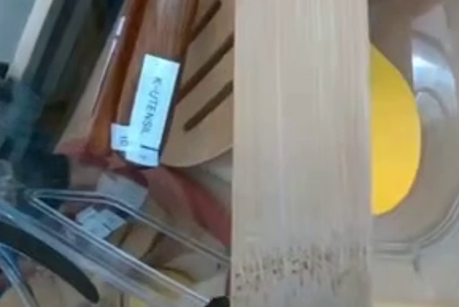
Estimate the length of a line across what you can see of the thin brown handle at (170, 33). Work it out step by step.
Real span ~ 1.7 cm
Opposite edges: (142, 25), (188, 39)
Apparent span = sqrt((188 - 142)**2 + (39 - 25)**2) = 48 px
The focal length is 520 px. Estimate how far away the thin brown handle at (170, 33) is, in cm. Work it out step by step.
Distance from the camera = focal length * real span / apparent span = 520 * 1.7 / 48 = 18.4 cm
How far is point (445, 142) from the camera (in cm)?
18.9
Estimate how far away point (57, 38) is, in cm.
22.4
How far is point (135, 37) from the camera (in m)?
0.178
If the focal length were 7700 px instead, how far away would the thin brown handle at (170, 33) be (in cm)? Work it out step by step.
Distance from the camera = focal length * real span / apparent span = 7700 * 1.7 / 48 = 272.7 cm
